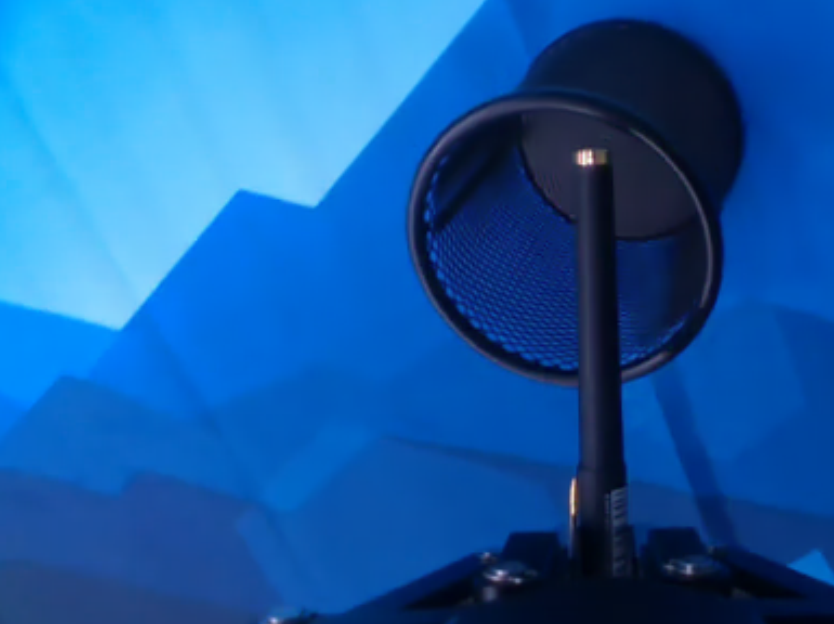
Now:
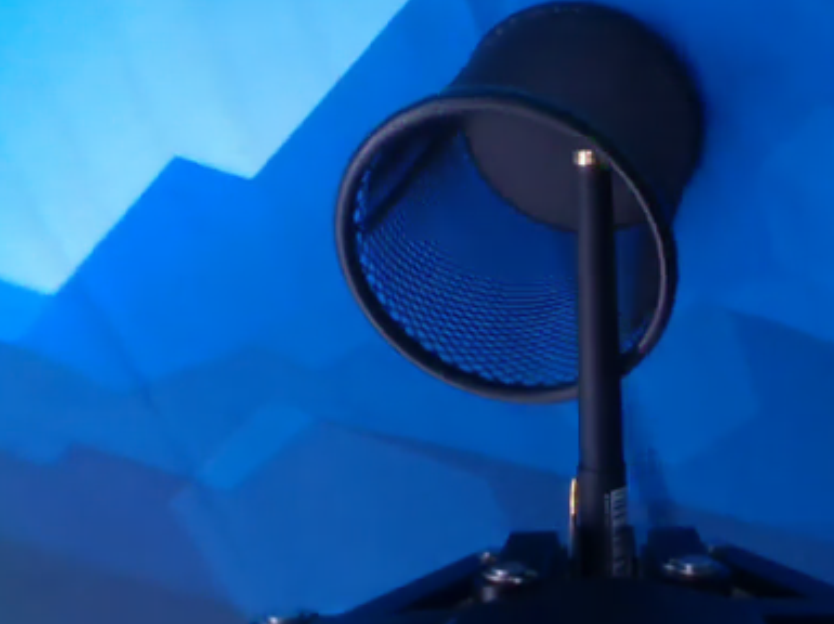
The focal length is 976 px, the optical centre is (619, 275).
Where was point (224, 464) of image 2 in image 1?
[286, 485]
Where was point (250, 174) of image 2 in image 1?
[313, 202]
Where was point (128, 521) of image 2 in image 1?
[192, 546]
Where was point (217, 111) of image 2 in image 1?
[279, 142]
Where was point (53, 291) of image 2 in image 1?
[120, 326]
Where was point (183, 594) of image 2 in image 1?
[245, 617]
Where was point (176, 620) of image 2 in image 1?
out of view
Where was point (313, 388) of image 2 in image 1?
[372, 405]
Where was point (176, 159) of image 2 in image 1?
[241, 192]
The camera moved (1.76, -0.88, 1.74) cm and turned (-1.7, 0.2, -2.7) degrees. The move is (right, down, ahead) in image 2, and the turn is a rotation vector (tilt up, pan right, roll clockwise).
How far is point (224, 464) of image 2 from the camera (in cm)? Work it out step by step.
In image 1: (286, 485)
Lens distortion: small
Without the rotation = (286, 485) rotated by (1.7, -0.2, 2.7) degrees = (275, 439)
Disparity in x = 275 − 224 = 51 px
Pixels from centre = 275 − 619 = -344 px
Depth = (focal length × move right − pixels from centre × move ahead) / disparity = (976 × 1.76 − (-344) × 1.74) / 51 = (1717.76 − (-598.56)) / 51 = 2316.32 / 51 = 45.4 cm
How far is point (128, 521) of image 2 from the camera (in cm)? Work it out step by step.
In image 1: (192, 546)
Lens distortion: small
Without the rotation = (192, 546) rotated by (1.7, -0.2, 2.7) degrees = (180, 495)
Disparity in x = 180 − 128 = 52 px
Pixels from centre = 180 − 619 = -439 px
Depth = (focal length × move right − pixels from centre × move ahead) / disparity = (976 × 1.76 − (-439) × 1.74) / 52 = (1717.76 − (-763.86)) / 52 = 2481.62 / 52 = 47.7 cm
